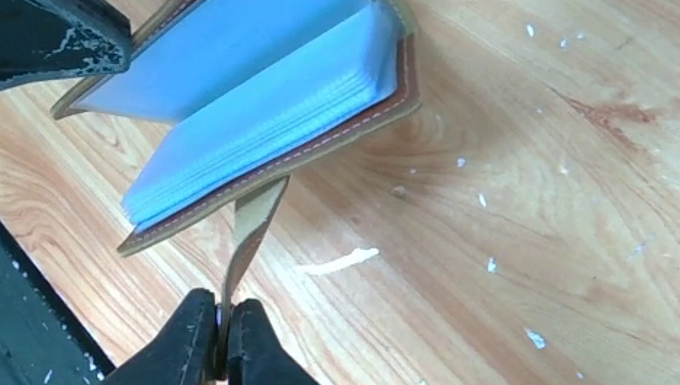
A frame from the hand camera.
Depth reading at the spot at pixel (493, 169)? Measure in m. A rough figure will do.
0.21
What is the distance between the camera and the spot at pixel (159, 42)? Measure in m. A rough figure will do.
0.18
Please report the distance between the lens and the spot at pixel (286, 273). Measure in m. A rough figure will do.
0.24
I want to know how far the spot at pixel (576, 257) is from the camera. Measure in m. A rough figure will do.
0.20
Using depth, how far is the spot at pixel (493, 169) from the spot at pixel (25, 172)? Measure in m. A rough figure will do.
0.22
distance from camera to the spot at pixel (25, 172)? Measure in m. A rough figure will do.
0.30
